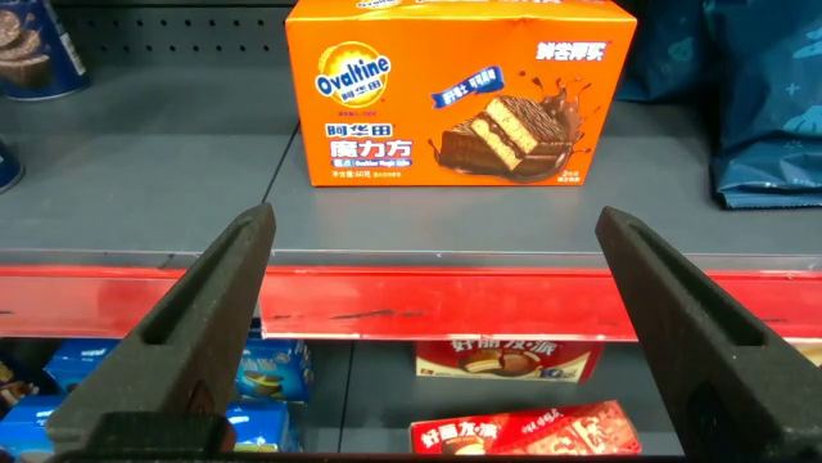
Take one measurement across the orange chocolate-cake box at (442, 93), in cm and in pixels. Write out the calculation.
Physical size ≈ 18.4 cm
Endpoints: (297, 93), (612, 93)
Size in the image = 612 − 297 = 315 px
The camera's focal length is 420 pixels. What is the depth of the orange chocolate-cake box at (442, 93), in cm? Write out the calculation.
Distance = focal length × physical size / size in the image = 420 × 18.4 / 315 = 24.5 cm
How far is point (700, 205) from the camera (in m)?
0.265
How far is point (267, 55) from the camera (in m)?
0.442
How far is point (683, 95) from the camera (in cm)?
37.4
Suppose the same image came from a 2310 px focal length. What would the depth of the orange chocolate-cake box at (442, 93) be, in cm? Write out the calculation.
Distance = focal length × physical size / size in the image = 2310 × 18.4 / 315 = 134.9 cm
